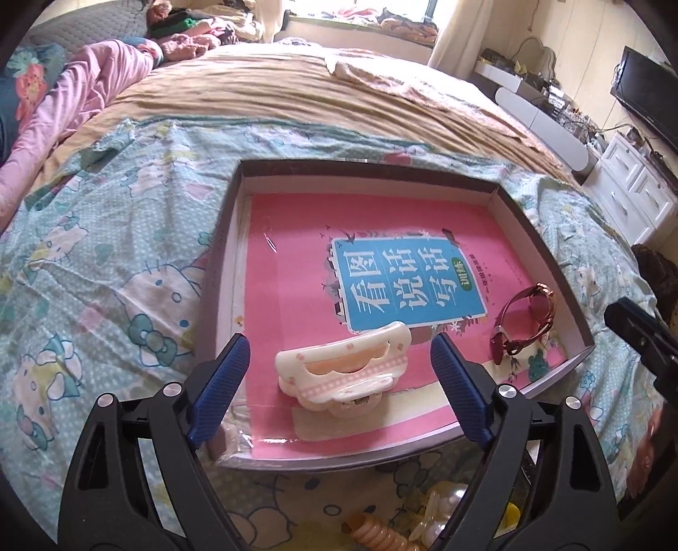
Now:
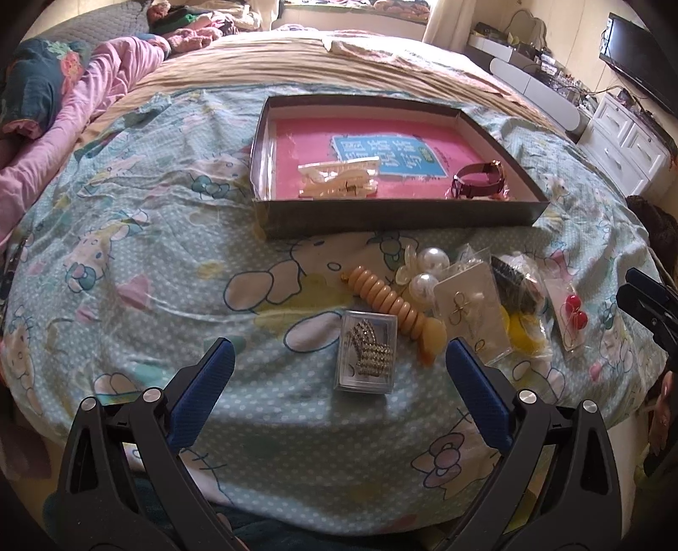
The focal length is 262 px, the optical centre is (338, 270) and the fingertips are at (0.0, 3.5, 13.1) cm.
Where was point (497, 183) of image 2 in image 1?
[545, 327]
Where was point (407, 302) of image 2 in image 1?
[417, 548]
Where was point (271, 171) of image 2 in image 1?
[236, 318]
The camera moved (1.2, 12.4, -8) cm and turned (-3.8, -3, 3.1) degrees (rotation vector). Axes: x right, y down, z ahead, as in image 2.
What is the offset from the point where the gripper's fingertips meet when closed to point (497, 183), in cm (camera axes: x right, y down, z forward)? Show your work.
Match in image 1: (545, 327)
Lens distortion: too large to triangulate
Estimated depth ≈ 24.1 cm
Right of the camera ≈ 17.7 cm
Down from the camera ≈ -9.7 cm
From the fingertips = (right, down, depth) - fingertips = (17.7, -9.7, 24.1) - (0.0, 3.5, 13.1) = (17.7, -13.2, 11.0) cm
If I closed now, would that point be between the fingertips? no
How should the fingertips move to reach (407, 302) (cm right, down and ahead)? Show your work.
Match in image 1: (417, 548)
Lens distortion: too large to triangulate
Estimated depth ≈ 16.0 cm
Right of the camera = (x - centre x) * depth / focal length = (407 - 338) * 16.0 / 262 = 4.2 cm
Down from the camera = (y - centre y) * depth / focal length = (302 - 270) * 16.0 / 262 = 2.0 cm
From the fingertips = (right, down, depth) - fingertips = (4.2, 2.0, 16.0) - (0.0, 3.5, 13.1) = (4.2, -1.5, 2.9) cm
If I closed now, would that point be between the fingertips? no
